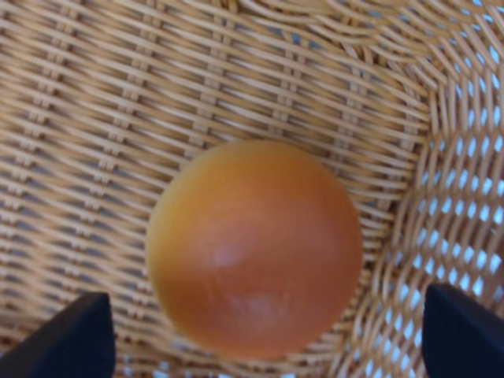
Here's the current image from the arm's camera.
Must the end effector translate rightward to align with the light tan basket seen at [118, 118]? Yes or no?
No.
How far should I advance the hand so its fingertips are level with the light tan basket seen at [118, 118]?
Roughly 6.1 cm.
